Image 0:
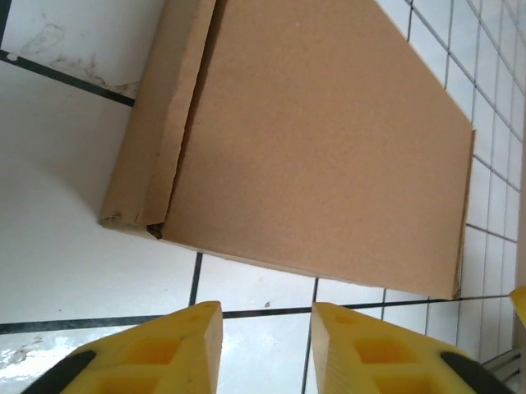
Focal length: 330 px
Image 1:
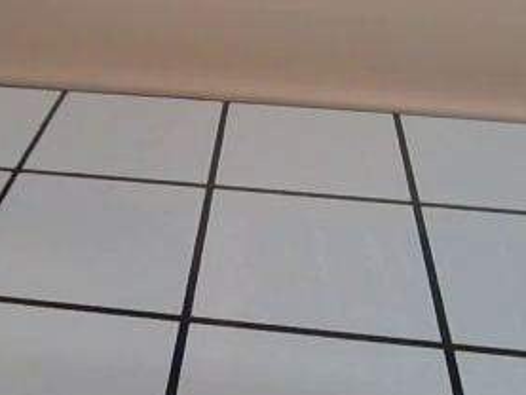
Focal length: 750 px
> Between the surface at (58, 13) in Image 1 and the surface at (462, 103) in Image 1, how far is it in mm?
263 mm
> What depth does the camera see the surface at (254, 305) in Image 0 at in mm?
196 mm
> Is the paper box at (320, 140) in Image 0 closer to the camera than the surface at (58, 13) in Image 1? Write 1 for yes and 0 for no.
1
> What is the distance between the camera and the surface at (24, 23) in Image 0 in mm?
122 mm
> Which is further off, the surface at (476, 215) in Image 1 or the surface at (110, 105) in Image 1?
The surface at (110, 105) in Image 1
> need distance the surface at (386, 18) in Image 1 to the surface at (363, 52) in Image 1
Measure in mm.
24 mm
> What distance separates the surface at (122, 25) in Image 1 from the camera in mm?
481 mm
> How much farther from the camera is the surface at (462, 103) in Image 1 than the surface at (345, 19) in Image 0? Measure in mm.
332 mm
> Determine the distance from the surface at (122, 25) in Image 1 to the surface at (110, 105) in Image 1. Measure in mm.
66 mm
